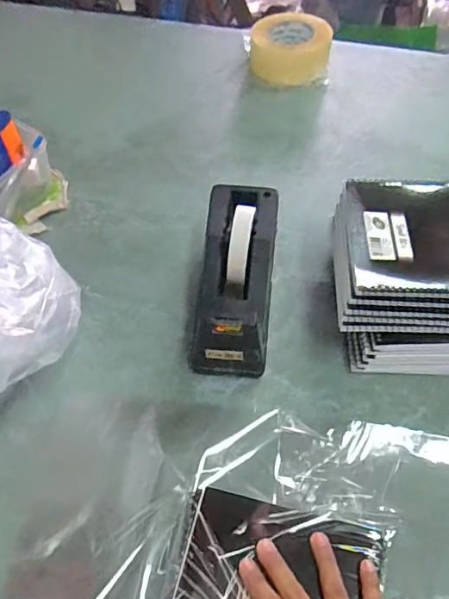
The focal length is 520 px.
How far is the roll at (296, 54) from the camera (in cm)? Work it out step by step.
Endpoints: (248, 49), (330, 49)
True span ≈ 13.9 cm
Span in pixels = 330 - 248 = 82 px
Depth = focal length * true span / span in pixels = 520 * 13.9 / 82 = 88.1 cm
